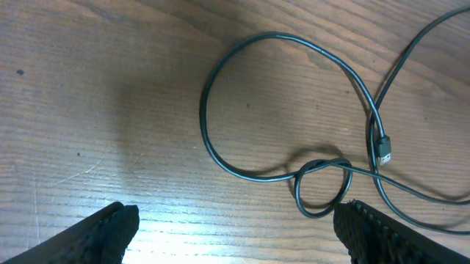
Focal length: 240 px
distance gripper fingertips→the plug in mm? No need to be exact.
About 195 mm from the plug.
